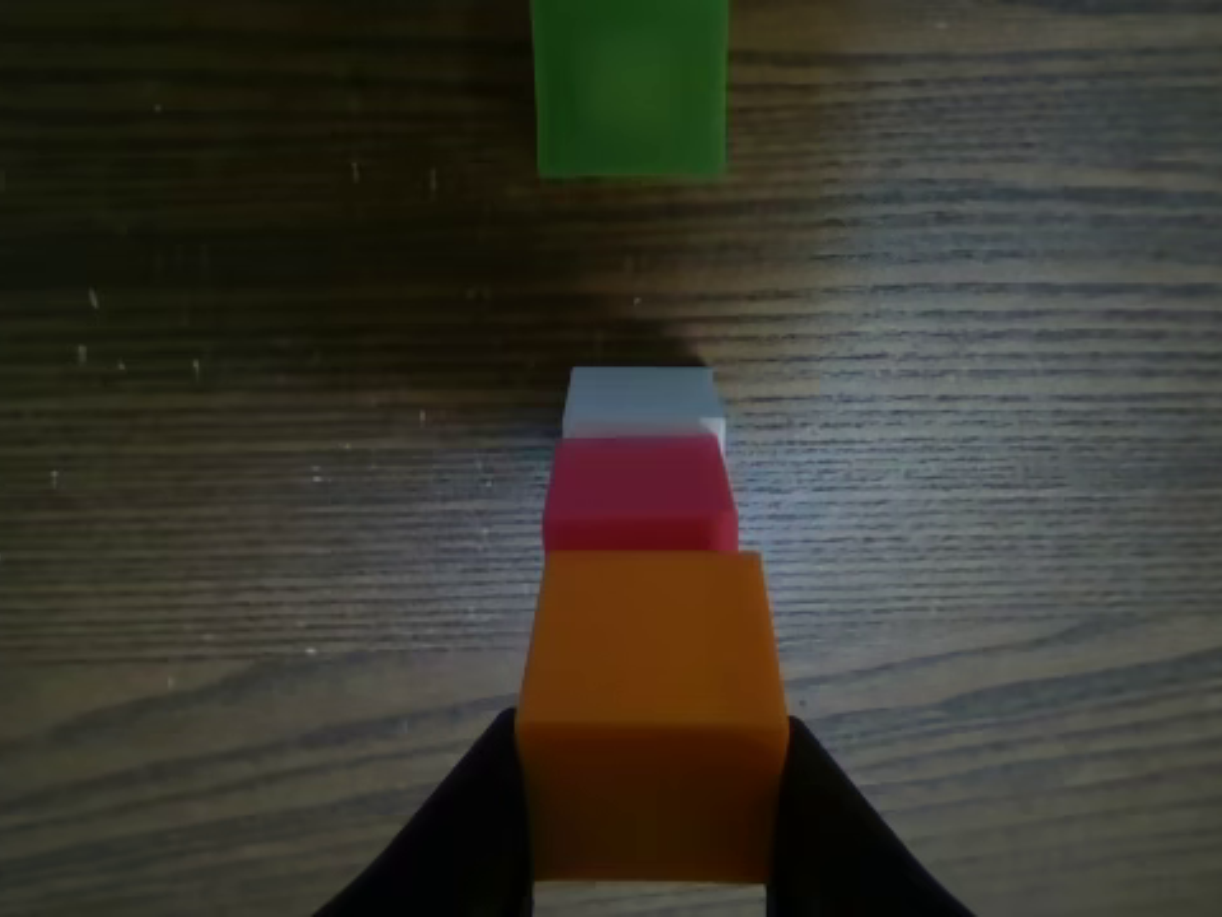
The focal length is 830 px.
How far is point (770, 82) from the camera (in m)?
0.134
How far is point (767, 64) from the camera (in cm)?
13.3
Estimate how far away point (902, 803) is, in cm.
19.8
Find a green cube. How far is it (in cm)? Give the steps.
Location: (625, 52)
Opposite edges: (538, 89), (724, 89)
Apparent size = 724 - 538 = 186 px
True size: about 2.5 cm
Distance = focal length * true size / apparent size = 830 * 2.5 / 186 = 11.2 cm
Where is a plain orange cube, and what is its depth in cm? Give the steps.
Location: (653, 701)
Opposite edges: (518, 718), (785, 718)
Apparent size = 785 - 518 = 267 px
True size: about 2.6 cm
Distance = focal length * true size / apparent size = 830 * 2.6 / 267 = 8.1 cm
